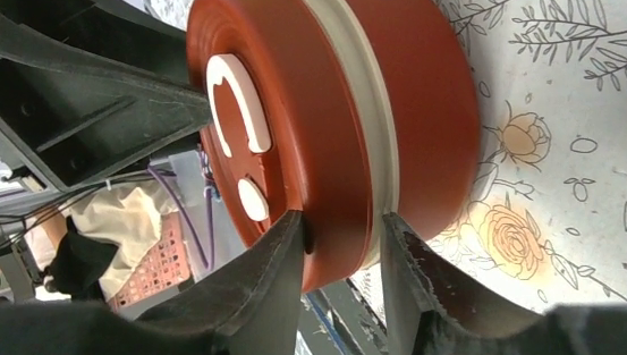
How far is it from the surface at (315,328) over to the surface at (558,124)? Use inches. 10.9 inches.
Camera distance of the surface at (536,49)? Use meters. 0.137 meters.
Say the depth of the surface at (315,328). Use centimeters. 37.3 centimeters.
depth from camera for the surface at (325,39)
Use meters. 0.142 meters.
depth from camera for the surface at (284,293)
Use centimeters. 10.3 centimeters.
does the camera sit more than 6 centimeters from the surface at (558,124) Yes.
